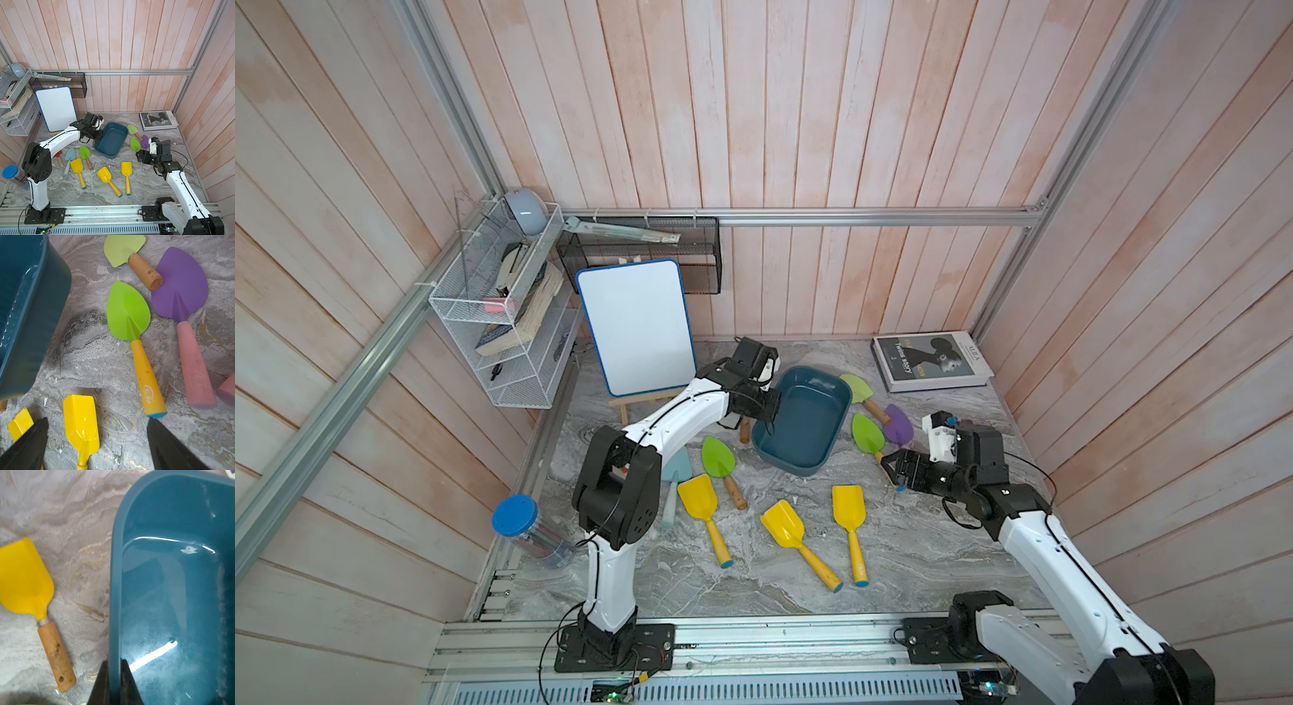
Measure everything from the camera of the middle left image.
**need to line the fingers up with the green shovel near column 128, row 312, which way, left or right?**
Right.

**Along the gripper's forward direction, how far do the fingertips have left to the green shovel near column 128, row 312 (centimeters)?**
17.6 cm.

